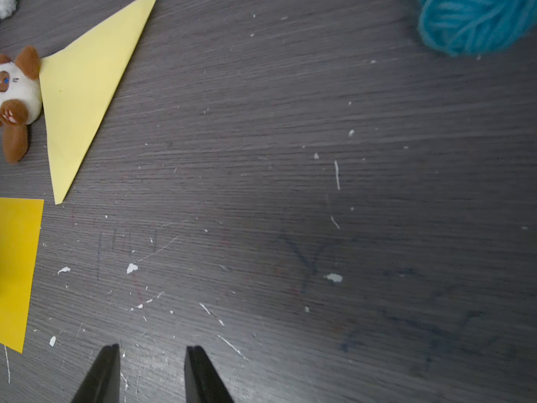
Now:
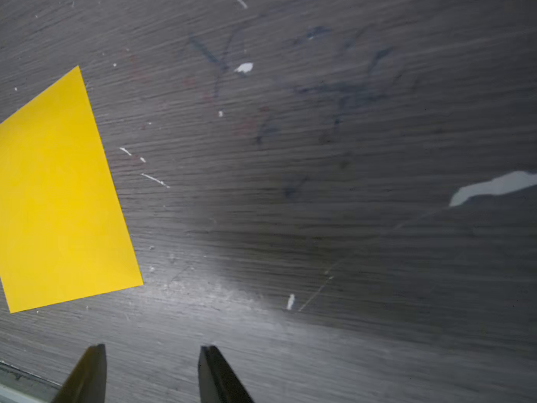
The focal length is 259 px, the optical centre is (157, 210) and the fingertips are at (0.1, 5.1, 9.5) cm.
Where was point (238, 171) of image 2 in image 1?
[321, 370]
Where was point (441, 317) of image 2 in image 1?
out of view
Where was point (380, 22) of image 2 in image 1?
[471, 286]
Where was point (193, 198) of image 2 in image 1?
[269, 378]
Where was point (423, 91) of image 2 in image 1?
[520, 363]
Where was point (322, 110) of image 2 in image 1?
[413, 343]
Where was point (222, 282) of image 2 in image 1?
out of view
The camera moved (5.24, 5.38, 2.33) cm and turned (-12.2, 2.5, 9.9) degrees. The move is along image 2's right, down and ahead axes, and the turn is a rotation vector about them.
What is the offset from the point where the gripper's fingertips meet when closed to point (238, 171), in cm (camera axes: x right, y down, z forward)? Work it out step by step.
In image 1: (321, 370)
Lens distortion: small, but non-square pixels can throw off triangulation
Depth: about 14.0 cm
Right of the camera = (x - centre x) * depth / focal length = (238 - 157) * 14.0 / 259 = 4.4 cm
Down from the camera = (y - centre y) * depth / focal length = (171 - 210) * 14.0 / 259 = -2.1 cm
From the fingertips = (right, down, depth) - fingertips = (4.4, -2.1, 14.0) - (0.1, 5.1, 9.5) = (4.3, -7.2, 4.5) cm
Between the fingers? no
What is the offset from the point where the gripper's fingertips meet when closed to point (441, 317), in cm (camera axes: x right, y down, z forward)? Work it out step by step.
In image 1: out of view, so can't triangulate
Depth: about 11.1 cm
Right of the camera: about 12.3 cm
Down from the camera: about 4.3 cm
From the fingertips = (right, down, depth) - fingertips = (12.3, 4.3, 11.1) - (0.1, 5.1, 9.5) = (12.2, -0.8, 1.6) cm
Between the fingers? no
